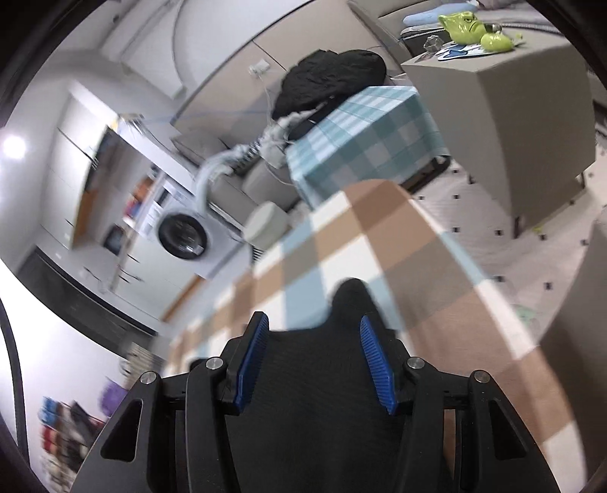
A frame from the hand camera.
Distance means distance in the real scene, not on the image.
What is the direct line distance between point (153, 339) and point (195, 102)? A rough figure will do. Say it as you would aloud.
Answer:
three hundred thirty-three centimetres
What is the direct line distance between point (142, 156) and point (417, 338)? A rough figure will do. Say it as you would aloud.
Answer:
three hundred sixteen centimetres
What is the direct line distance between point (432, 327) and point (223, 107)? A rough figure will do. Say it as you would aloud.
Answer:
two hundred seventy-seven centimetres
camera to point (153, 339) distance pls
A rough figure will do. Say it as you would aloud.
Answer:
two hundred seventy-eight centimetres
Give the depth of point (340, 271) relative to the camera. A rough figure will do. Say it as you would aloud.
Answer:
twenty-seven centimetres
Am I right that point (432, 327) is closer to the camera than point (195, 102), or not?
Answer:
yes
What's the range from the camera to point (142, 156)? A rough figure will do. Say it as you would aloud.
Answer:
two hundred four centimetres
